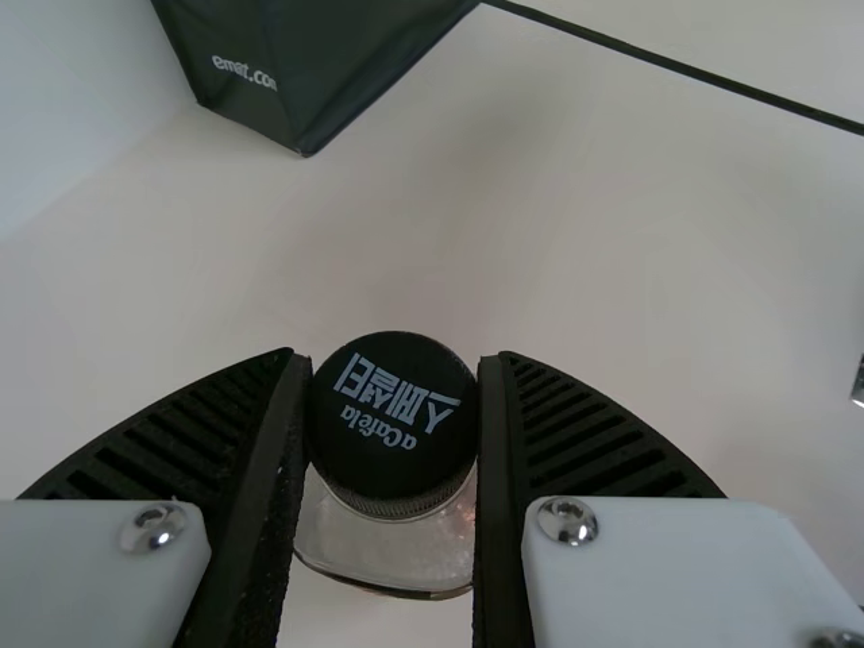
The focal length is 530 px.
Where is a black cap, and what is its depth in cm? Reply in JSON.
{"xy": [392, 431], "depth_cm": 11.2}
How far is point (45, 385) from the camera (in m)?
0.336
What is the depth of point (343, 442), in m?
0.113
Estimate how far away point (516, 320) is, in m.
0.357
